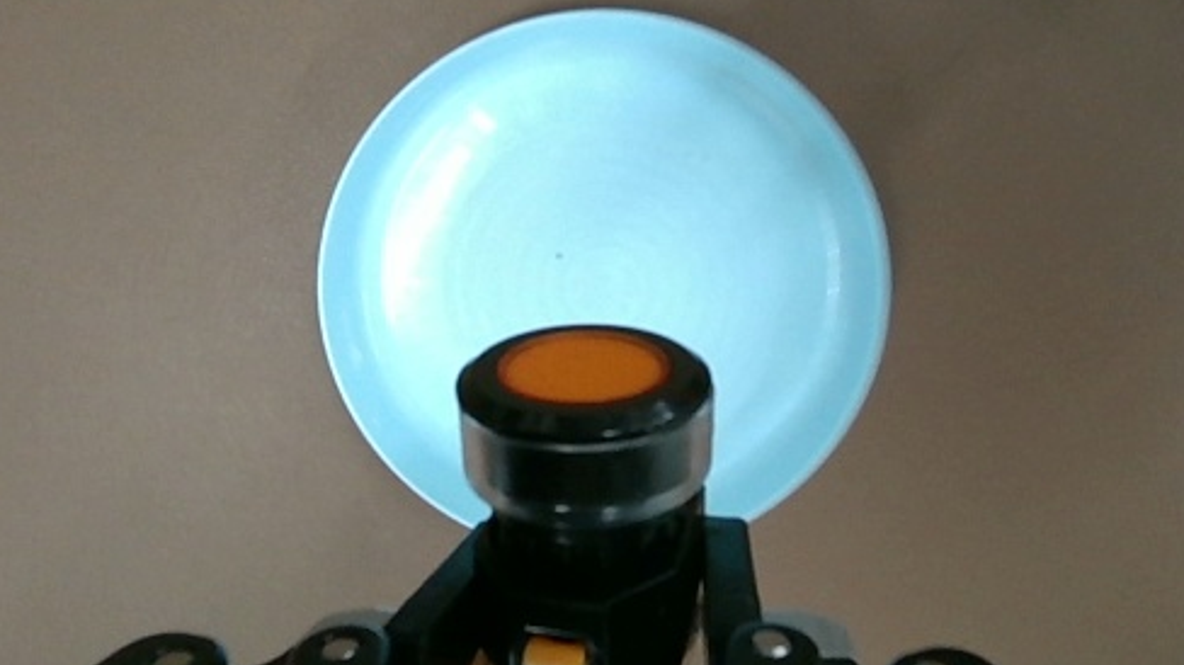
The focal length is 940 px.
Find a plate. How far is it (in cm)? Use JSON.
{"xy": [590, 166], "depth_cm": 31.0}
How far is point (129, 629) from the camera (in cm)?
34.5
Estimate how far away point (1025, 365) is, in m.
0.341
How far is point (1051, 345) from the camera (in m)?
0.340
